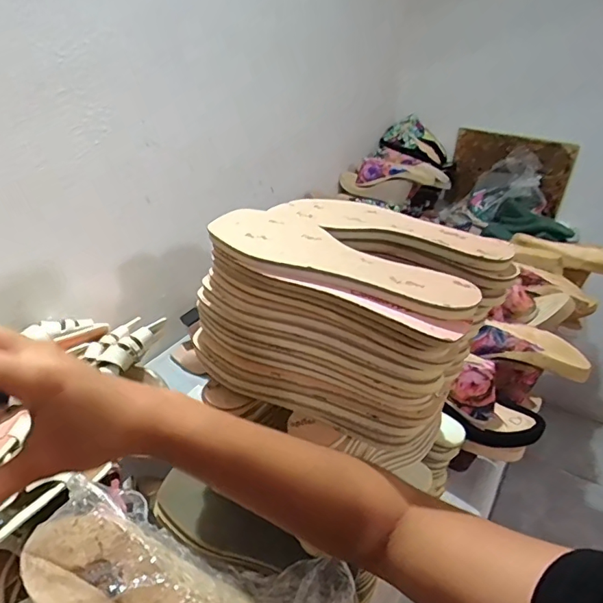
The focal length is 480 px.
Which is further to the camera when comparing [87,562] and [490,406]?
[490,406]

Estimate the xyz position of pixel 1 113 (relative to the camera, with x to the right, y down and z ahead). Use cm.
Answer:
(-41.1, -25.8, 65.5)

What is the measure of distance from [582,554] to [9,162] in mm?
784

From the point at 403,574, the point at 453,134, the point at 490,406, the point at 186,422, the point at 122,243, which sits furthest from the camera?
the point at 453,134

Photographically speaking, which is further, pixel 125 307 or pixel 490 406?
pixel 125 307

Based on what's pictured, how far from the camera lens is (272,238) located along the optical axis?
1.346 feet

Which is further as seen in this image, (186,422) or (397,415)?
(397,415)

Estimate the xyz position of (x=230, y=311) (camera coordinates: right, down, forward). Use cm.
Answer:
(-6.3, 0.9, 42.6)

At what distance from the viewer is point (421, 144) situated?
170.1 centimetres

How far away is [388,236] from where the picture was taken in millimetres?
455

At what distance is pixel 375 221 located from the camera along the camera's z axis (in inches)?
18.51

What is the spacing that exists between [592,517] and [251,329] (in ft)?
5.717

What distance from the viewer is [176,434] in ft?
0.933

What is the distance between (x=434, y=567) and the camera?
0.975 ft

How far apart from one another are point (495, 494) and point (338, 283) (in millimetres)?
622

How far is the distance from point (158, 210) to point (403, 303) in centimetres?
71.4

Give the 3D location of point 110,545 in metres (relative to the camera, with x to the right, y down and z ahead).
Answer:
(-0.159, 0.203, 0.397)

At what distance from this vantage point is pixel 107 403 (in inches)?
10.37

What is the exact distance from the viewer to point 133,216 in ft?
2.908

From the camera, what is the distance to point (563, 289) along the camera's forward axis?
88.0 centimetres

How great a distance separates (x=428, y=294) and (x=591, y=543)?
5.532ft

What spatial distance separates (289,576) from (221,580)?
6.5cm

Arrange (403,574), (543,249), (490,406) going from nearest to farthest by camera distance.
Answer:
(403,574) < (490,406) < (543,249)
